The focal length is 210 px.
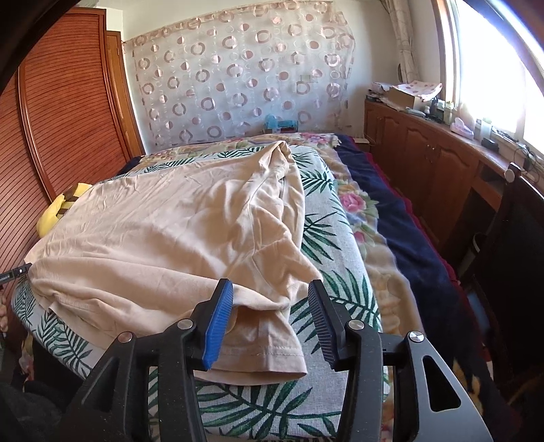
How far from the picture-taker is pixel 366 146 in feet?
6.195

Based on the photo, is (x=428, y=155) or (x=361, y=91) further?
(x=361, y=91)

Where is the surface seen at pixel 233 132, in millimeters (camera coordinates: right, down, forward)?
(-392, -1053, 2025)

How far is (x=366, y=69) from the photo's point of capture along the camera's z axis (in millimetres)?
1490

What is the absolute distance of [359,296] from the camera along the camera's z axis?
166 millimetres

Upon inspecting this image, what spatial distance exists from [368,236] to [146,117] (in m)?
2.464

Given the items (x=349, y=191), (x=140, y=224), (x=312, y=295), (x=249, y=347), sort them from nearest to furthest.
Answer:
(x=312, y=295) → (x=249, y=347) → (x=140, y=224) → (x=349, y=191)

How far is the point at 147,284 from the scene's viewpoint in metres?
0.167

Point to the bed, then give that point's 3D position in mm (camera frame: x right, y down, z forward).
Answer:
[258,401], at (-8, 120, 114)

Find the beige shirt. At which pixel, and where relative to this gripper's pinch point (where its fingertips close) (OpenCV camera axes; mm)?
(163, 235), offset (-134, -33, 109)

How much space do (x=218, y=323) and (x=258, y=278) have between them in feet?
0.285

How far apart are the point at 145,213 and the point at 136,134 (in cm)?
228.2

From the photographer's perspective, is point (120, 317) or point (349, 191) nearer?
point (120, 317)

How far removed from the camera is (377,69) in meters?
1.463

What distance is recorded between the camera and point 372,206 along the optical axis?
75.2 centimetres

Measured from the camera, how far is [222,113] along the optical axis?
1.875m

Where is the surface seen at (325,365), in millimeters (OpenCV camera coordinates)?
(40, 98, 129)

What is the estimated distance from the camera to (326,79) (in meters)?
1.604

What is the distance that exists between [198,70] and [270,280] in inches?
88.36
